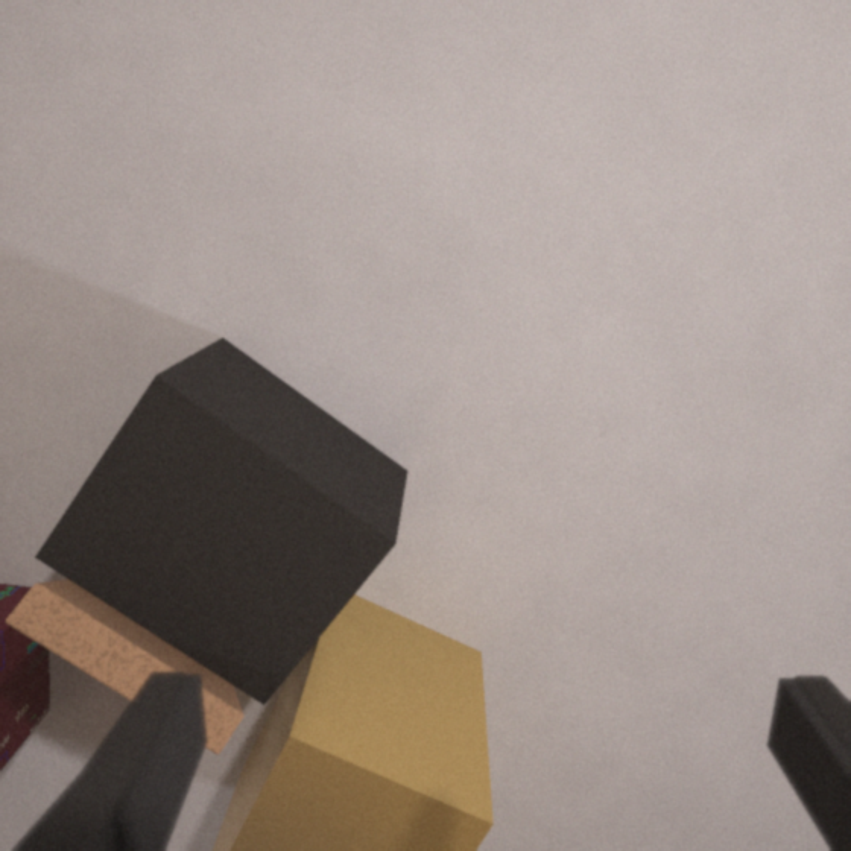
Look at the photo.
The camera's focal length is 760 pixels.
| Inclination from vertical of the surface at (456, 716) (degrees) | 0 |
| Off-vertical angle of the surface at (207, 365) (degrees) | 0 |
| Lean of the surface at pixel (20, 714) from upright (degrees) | 0 |
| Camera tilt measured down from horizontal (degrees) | 74 |
